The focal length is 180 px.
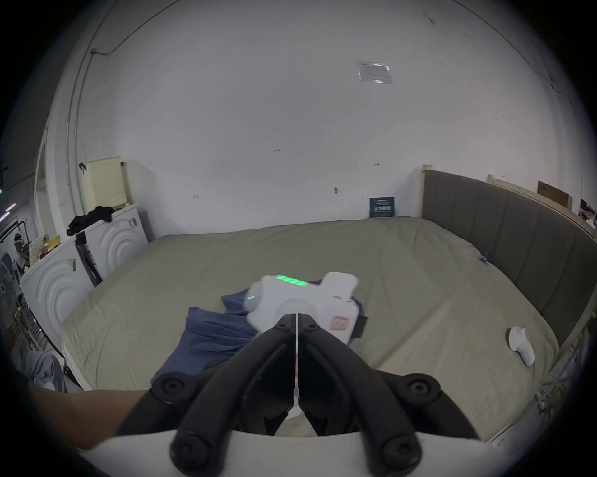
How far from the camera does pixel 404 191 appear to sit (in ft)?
3.371

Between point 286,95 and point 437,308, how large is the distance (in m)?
1.237

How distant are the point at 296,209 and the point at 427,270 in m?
0.835

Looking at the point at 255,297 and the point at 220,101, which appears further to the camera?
the point at 220,101

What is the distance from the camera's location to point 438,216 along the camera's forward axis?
0.773m

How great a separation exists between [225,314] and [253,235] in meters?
0.605

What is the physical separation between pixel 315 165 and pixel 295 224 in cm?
38.4

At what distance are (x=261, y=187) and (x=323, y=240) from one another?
1.823 feet

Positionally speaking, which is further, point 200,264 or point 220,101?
point 220,101

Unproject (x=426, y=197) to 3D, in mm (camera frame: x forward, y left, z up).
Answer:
(890, -792, 254)

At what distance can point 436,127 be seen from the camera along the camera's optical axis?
2.651 feet

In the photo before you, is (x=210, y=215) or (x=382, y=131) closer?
(x=382, y=131)

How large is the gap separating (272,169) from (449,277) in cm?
104.9

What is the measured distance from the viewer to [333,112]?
0.866 meters

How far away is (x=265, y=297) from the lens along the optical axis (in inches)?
7.09

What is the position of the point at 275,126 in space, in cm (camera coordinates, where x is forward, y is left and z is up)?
(92.3, 14.3, 67.7)

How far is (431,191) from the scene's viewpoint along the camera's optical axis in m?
0.829

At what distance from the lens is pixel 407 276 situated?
1.621 ft

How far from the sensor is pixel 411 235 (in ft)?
2.417

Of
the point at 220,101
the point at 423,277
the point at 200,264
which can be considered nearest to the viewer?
the point at 423,277

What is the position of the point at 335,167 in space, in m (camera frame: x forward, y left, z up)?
(1.008, -0.223, 0.436)

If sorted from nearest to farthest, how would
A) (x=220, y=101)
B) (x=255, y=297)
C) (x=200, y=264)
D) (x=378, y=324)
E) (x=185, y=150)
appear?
(x=255, y=297)
(x=378, y=324)
(x=200, y=264)
(x=220, y=101)
(x=185, y=150)

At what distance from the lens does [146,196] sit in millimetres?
1139
